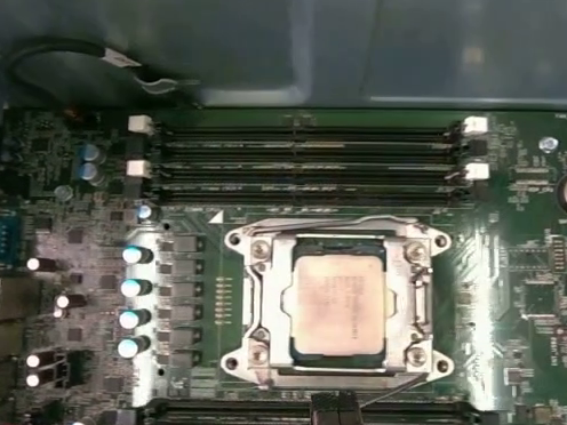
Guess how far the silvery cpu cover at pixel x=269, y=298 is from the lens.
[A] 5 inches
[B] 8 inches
B
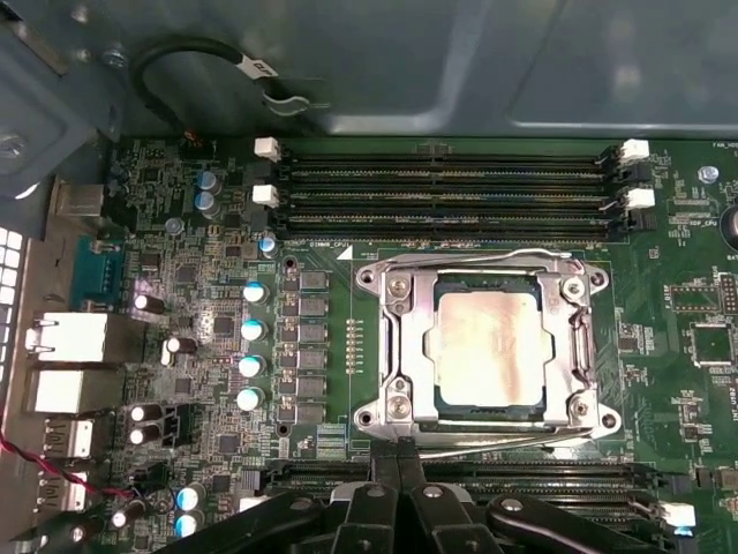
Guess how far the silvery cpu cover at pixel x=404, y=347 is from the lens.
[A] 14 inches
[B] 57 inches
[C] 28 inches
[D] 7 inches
D
